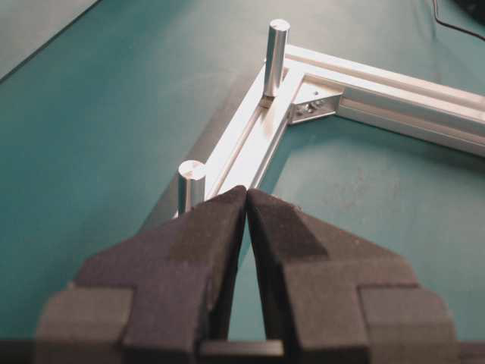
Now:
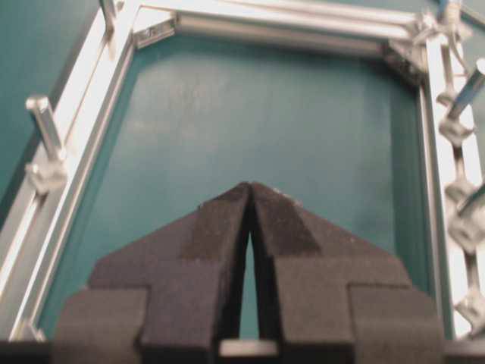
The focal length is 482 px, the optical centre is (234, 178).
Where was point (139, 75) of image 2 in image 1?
[290, 156]
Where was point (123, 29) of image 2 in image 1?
[283, 99]
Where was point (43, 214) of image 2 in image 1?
hidden
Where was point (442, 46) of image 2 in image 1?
out of view
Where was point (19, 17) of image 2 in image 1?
[161, 69]
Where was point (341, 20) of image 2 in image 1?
out of view
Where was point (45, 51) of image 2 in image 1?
[184, 109]
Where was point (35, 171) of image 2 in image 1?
hidden
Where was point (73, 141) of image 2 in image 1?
hidden
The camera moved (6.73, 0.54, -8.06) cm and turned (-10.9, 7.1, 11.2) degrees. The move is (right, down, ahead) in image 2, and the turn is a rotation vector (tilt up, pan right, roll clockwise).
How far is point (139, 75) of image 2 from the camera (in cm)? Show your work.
In image 1: (290, 156)
Lens distortion: small
Without the rotation = (290, 156) rotated by (10.9, -7.1, -11.2) degrees = (216, 58)
Shift in x = 216 − 139 = 77 px
Pixels from centre = 216 − 234 = -18 px
Depth = (focal length × move right − pixels from centre × move ahead) ÷ shift = (482 × 6.73 − (-18) × (-8.06)) ÷ 77 = (3243.86 − 145.08) ÷ 77 = 3098.78 ÷ 77 = 40.2 cm
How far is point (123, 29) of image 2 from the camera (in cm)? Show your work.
In image 1: (283, 99)
Lens distortion: small
Without the rotation = (283, 99) rotated by (10.9, -7.1, -11.2) degrees = (198, -1)
Shift in x = 198 − 123 = 75 px
Pixels from centre = 198 − 234 = -36 px
Depth = (focal length × move right − pixels from centre × move ahead) ÷ shift = (482 × 6.73 − (-36) × (-8.06)) ÷ 75 = (3243.86 − 290.16) ÷ 75 = 2953.7 ÷ 75 = 39.4 cm
